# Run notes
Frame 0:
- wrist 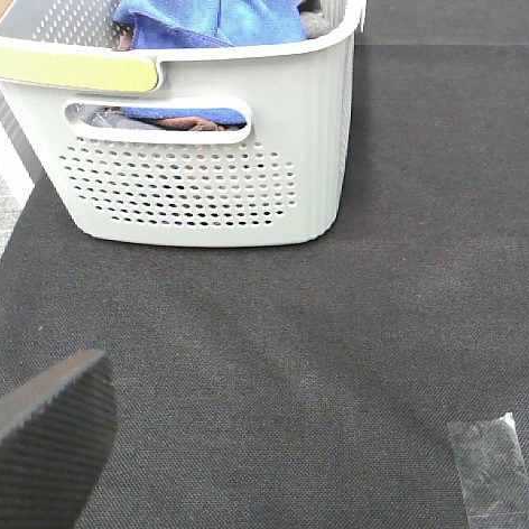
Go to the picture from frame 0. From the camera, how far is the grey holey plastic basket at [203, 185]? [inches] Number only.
16.0
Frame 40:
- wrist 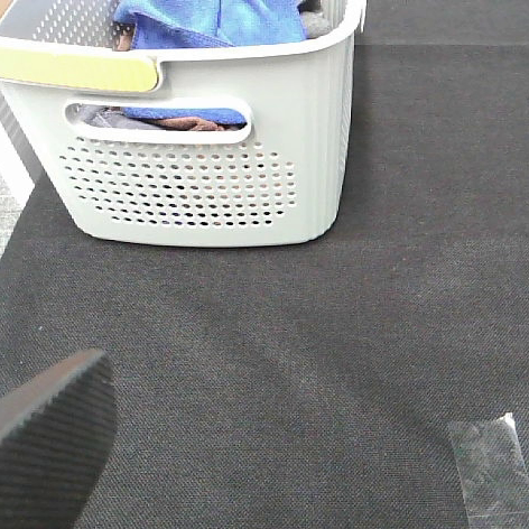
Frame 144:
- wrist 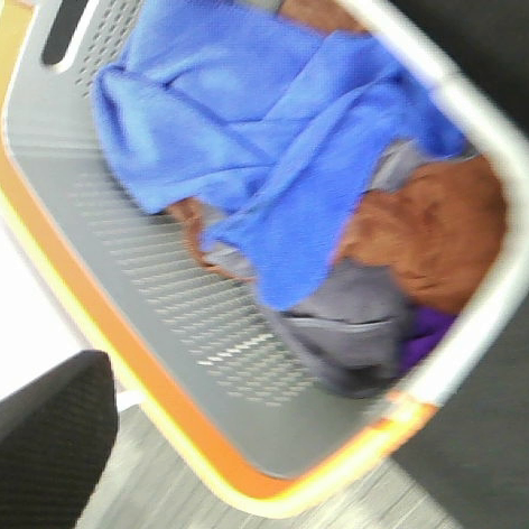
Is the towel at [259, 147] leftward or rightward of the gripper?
left
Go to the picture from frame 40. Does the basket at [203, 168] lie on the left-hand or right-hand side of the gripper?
left
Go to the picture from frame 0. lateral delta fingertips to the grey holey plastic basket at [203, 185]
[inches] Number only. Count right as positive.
-3.6
